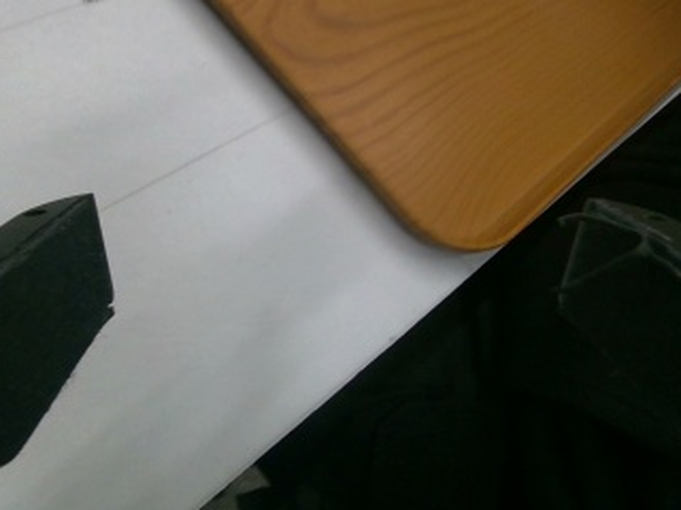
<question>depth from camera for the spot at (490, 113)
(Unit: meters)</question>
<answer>Approximately 0.238 m.</answer>
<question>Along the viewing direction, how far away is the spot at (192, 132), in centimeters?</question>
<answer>Maybe 19.0 cm.</answer>
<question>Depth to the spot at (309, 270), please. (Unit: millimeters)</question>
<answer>Around 184 mm.</answer>
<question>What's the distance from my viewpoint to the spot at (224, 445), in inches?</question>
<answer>Depth: 6.0 in.</answer>
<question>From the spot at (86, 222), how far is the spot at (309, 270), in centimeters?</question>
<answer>Around 11.2 cm, point to point.</answer>
